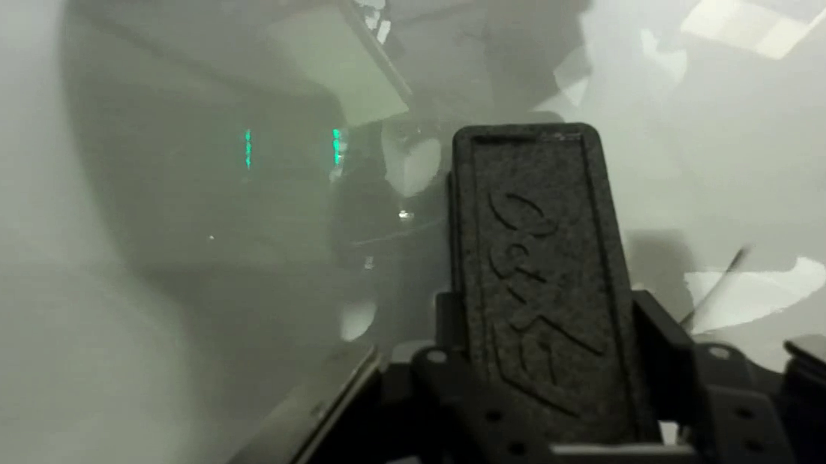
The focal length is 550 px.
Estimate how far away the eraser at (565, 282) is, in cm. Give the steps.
Physical size ≈ 4.7 cm
Opposite edges: (464, 301), (627, 272)
Size in the image = √((627 - 464)² + (301 - 272)²) = 166 px
Depth = focal length × physical size / size in the image = 550 × 4.7 / 166 = 15.6 cm
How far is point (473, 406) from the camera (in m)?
0.097
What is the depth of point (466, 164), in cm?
17.1
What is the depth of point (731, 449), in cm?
8.5
